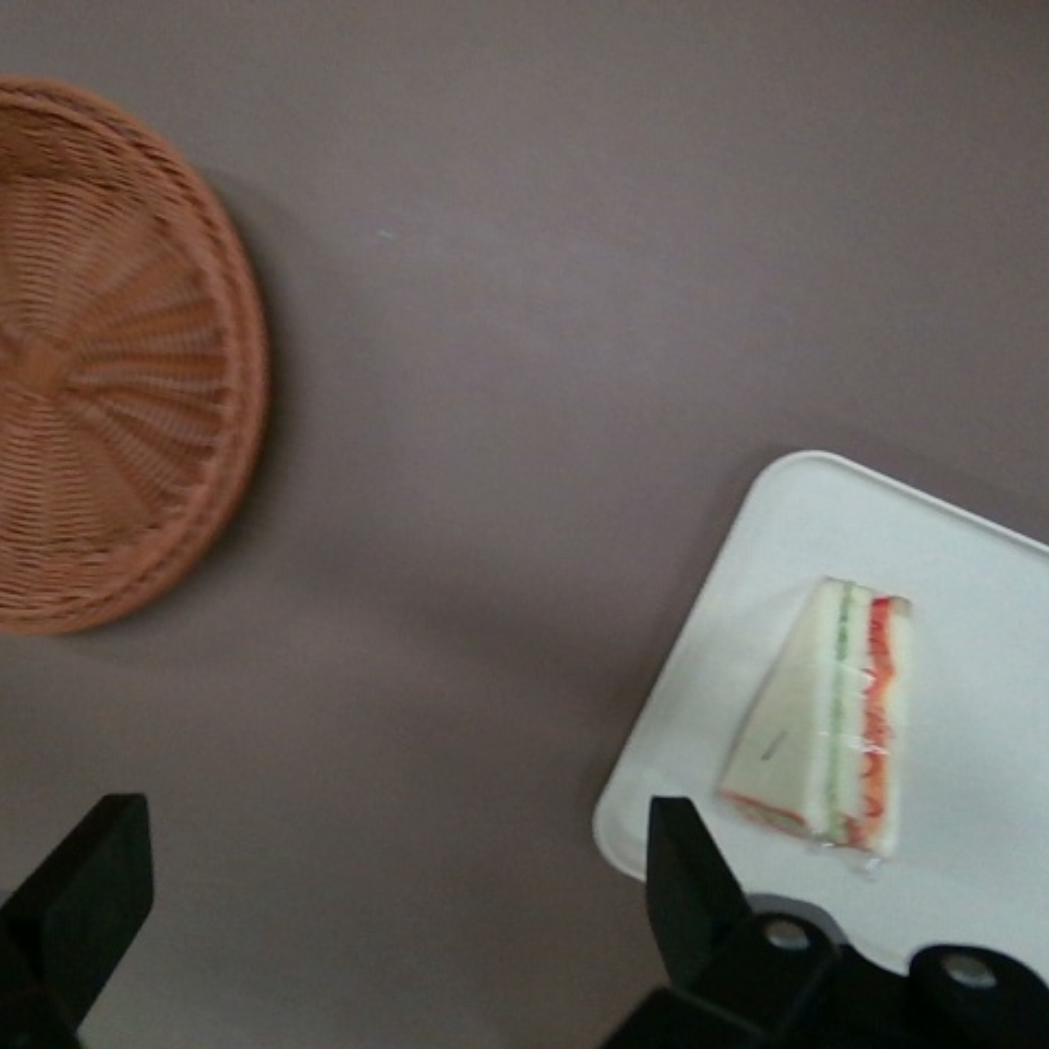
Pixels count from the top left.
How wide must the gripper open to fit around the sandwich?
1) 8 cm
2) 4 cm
1
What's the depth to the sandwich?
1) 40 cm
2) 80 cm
1
